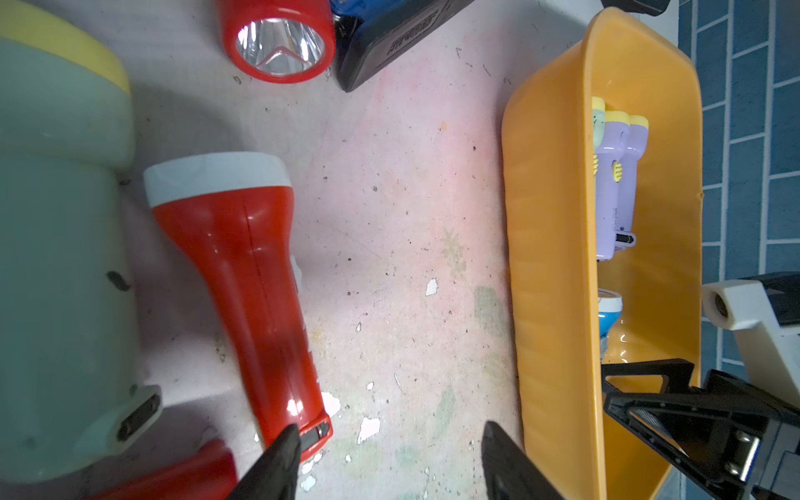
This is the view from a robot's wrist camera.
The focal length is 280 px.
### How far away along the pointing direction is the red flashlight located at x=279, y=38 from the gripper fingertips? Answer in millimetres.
75

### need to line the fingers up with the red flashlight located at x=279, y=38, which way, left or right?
left

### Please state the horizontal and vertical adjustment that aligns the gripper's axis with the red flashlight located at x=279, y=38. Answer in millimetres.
left by 44, then up by 114

